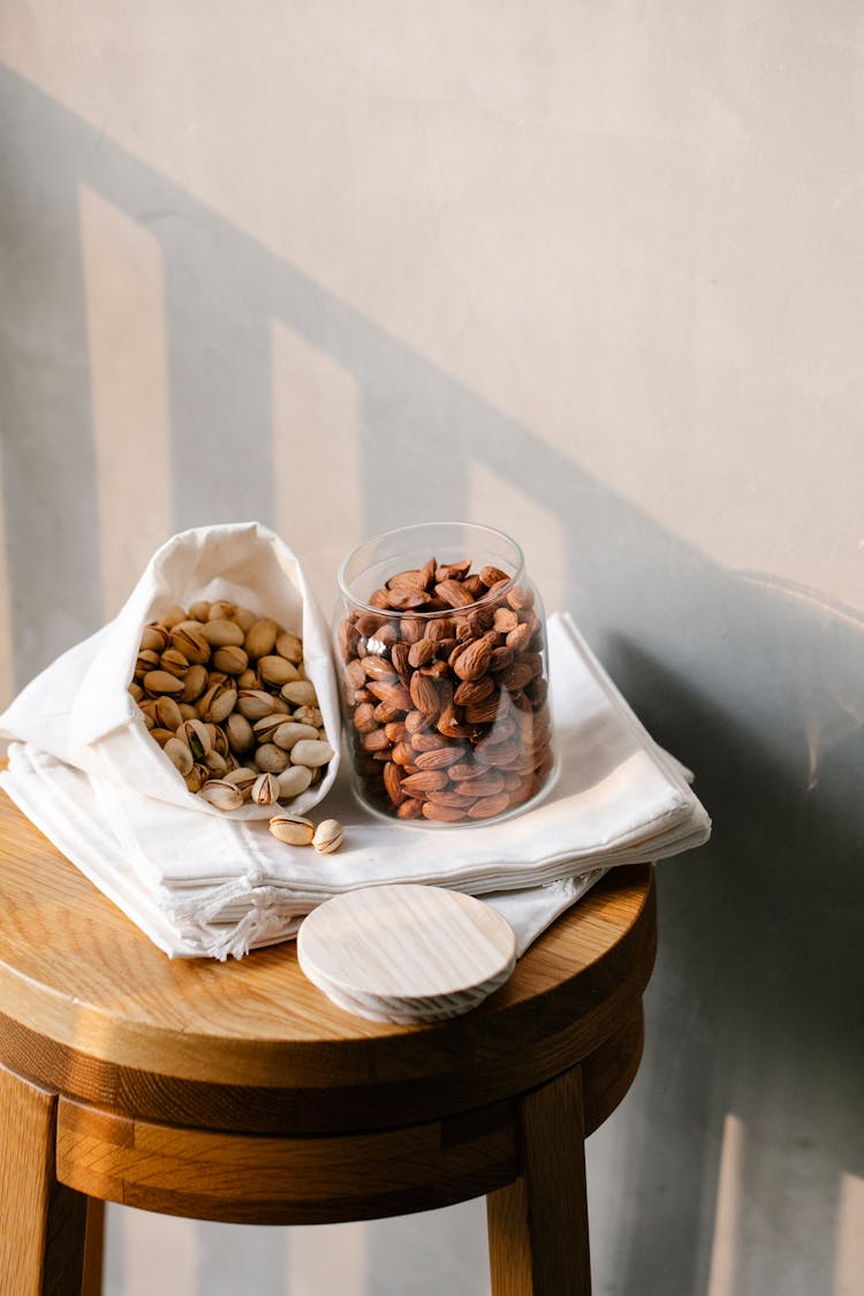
Q1. What depth would a depth sensor at the camera report for the jar rim, in inches?
A1. 40.1 in.

Q2. Give the 3D distance separating the glass jar at pixel x=445, y=675 and the jar rim at pixel x=417, y=530. Report lengths in inches.
A2. 5.0 in.

Q3. Which has the larger distance to the camera, the round wooden jar lid at pixel x=406, y=953 or point x=840, y=773?
A3. Point x=840, y=773.

